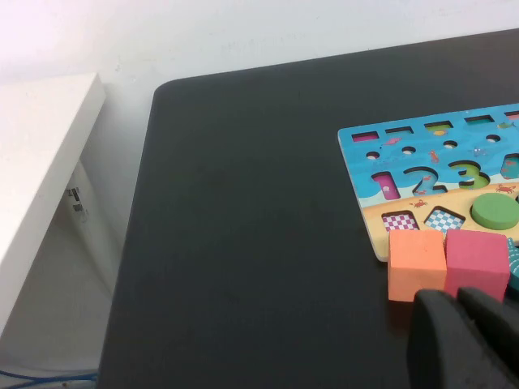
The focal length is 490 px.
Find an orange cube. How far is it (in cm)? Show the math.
Position in the image: (417, 267)
Edges: (388, 265), (445, 265)
Size in pixels = 445 - 388 = 57 px
Physical size ≈ 3.5 cm
Distance = focal length × physical size / size in pixels = 490 × 3.5 / 57 = 30.1 cm
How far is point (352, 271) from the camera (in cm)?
35.5
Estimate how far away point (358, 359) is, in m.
0.302
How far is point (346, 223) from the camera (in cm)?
39.3
